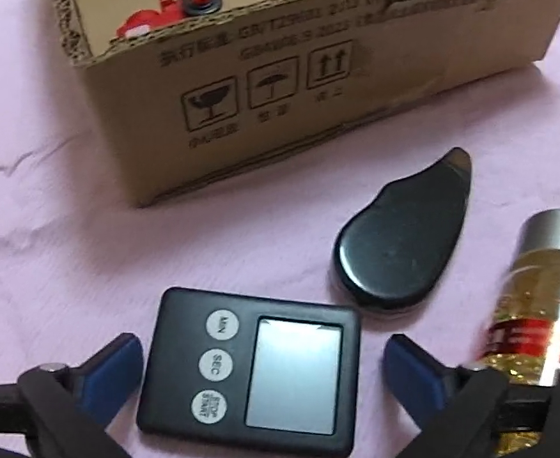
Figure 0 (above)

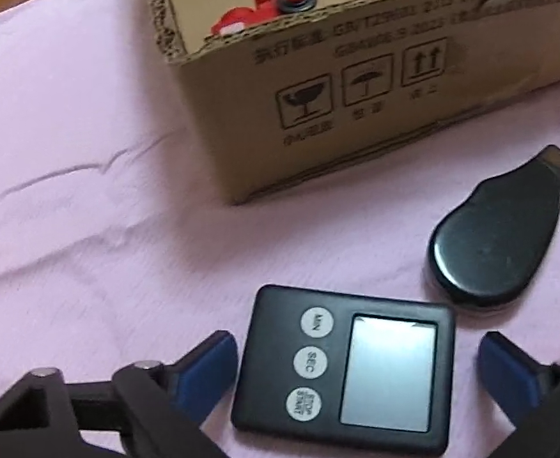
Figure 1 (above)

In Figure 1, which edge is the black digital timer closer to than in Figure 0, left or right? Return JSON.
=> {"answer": "right"}
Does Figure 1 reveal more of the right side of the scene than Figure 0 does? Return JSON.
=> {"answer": "no"}
